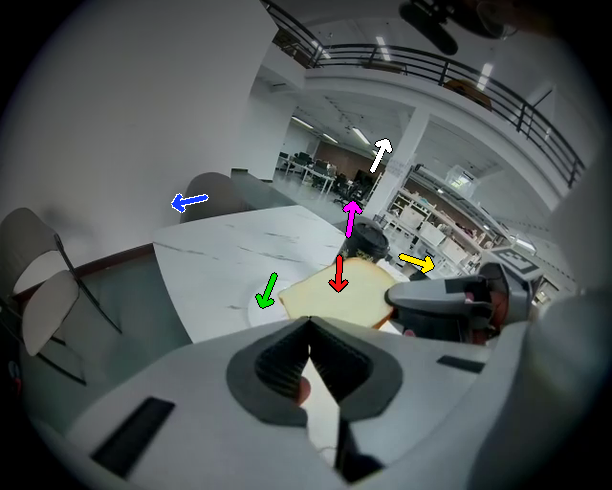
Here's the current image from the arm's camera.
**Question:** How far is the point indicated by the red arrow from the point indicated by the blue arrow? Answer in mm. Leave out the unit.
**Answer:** 1361

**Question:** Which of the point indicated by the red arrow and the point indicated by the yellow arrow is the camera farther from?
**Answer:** point indicated by the yellow arrow

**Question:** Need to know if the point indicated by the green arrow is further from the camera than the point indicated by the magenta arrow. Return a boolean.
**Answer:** False

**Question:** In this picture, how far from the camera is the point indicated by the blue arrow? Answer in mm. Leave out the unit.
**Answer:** 888

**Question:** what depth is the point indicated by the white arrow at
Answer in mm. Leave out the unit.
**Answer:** 3538

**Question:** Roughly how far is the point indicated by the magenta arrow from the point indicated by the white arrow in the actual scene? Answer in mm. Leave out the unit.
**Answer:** 2410

